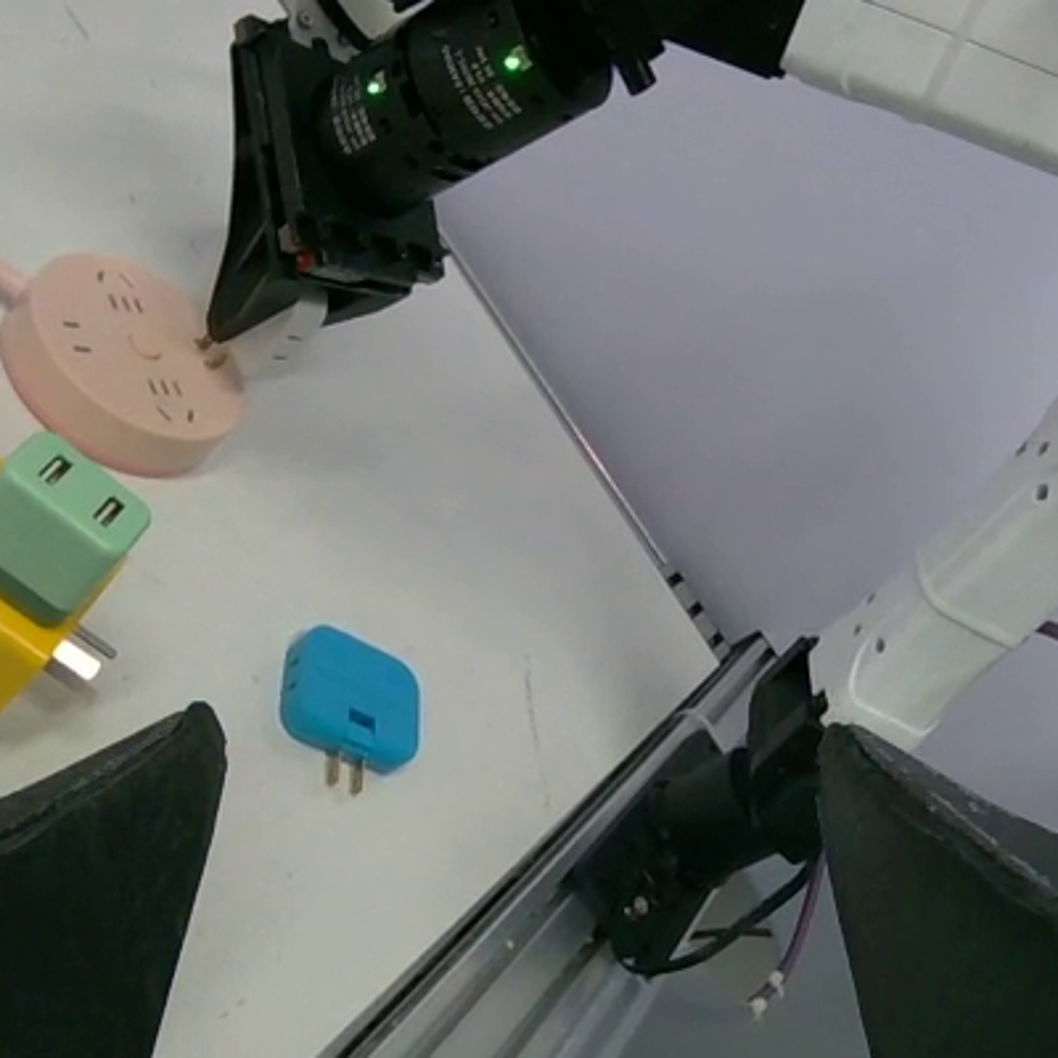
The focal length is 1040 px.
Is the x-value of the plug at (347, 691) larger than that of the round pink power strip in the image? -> Yes
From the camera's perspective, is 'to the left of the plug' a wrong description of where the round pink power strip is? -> No
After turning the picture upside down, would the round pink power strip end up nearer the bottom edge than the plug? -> Yes
